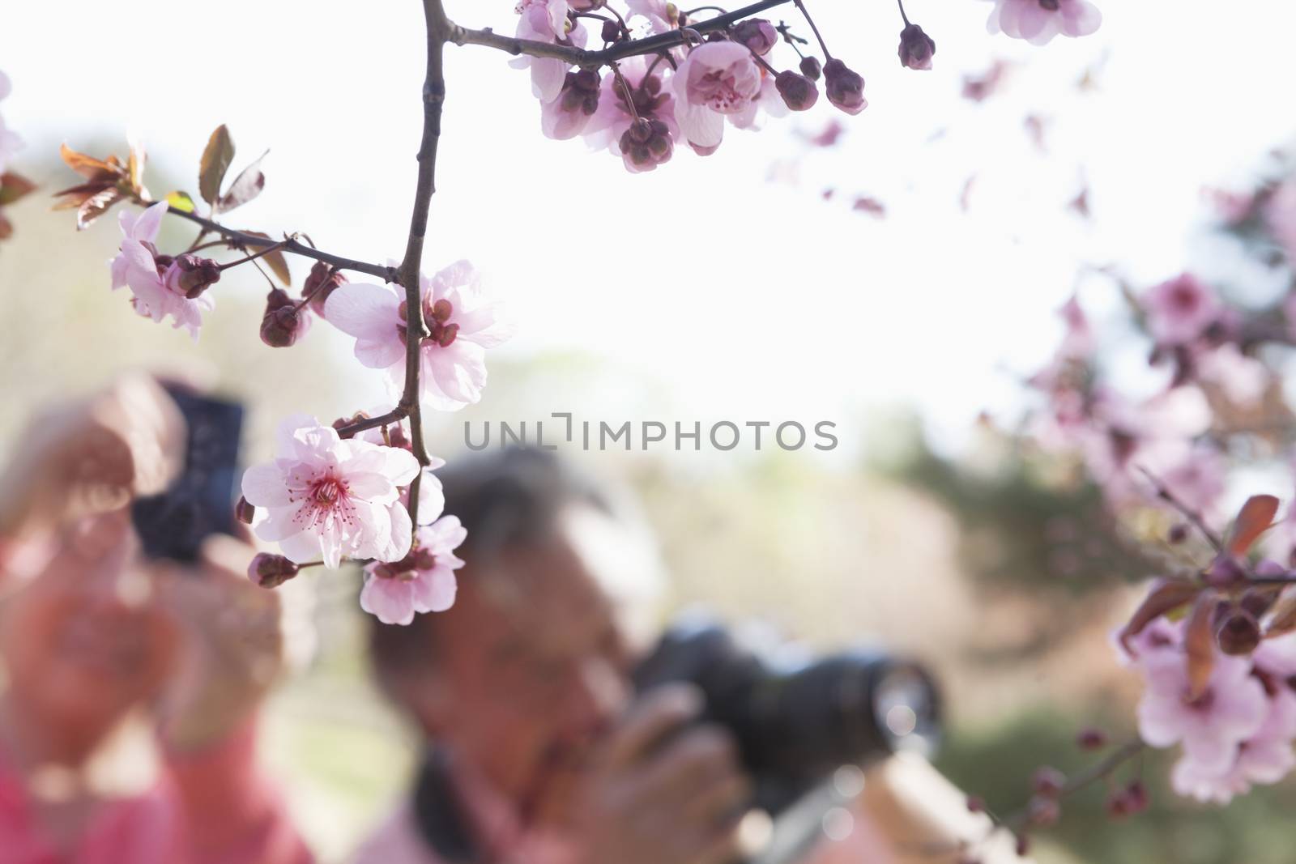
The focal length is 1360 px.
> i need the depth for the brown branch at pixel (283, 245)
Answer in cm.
Roughly 26.9 cm.
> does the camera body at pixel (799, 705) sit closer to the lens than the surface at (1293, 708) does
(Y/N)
N
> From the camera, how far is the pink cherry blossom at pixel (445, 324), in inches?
Approximately 11.0 in.
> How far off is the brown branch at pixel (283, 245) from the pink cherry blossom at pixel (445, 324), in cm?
Around 3.6 cm, point to point.
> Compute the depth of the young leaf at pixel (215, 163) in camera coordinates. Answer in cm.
The depth is 28.8 cm.
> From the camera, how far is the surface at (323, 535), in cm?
That's 27.6 cm.
